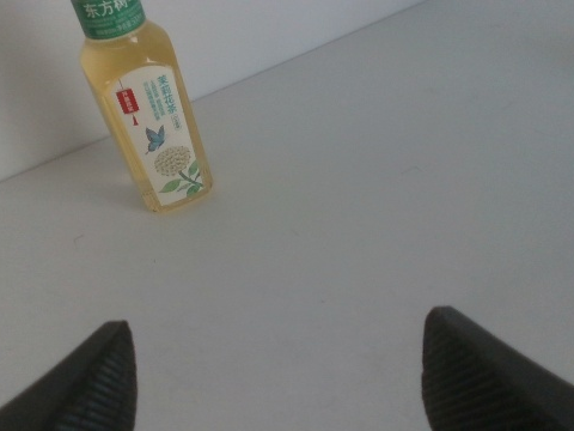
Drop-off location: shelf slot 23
- The tea bottle at 151,114 is how far from the camera? Tell me briefly.
- It's 37.8 centimeters away.
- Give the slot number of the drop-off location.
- Slot 23
- Is the distance from the camera to point 407,285 greater than the distance to point 102,393?
- yes
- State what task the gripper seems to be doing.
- The open gripper seems to be approaching a bottle to pick it up.
- How far is point 227,381 away from the tea bottle at 151,114? Tell me briefly.
- The distance is about 18.8 centimeters.
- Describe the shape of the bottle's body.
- Tall, squarish with rounded shoulders
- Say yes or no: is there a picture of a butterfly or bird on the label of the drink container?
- Yes, there is
